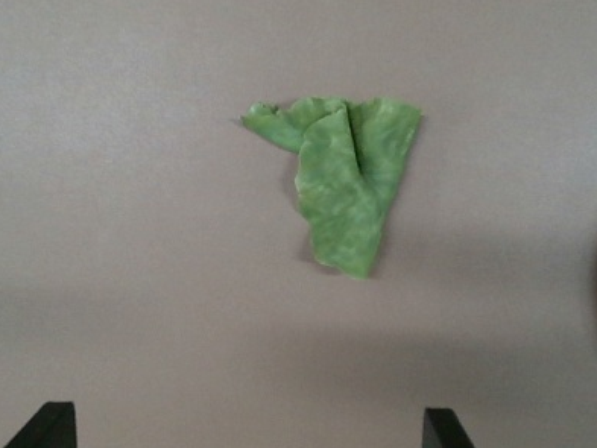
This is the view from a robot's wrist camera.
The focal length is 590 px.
Kindly provide the distance between the lettuce located at (x=344, y=176) and pixel (x=392, y=325). Answer in centimeters. Number only.

10.1

Estimate the true distance between pixel (x=585, y=164) and pixel (x=242, y=187). Answer in centimeters. Number only.

21.7

Could you estimate how far pixel (x=585, y=164) is from the camera in centimeters? Number only.

37.2

Not the pixel distance, the real one: how far is pixel (x=524, y=22) from pixel (x=9, y=260) in centimeters? Number only.

35.7

Let me know the depth of pixel (x=524, y=22). Answer in centimeters. Number only.

36.3

Find the depth of pixel (x=155, y=31). Answer in centimeters. Number only.

36.1

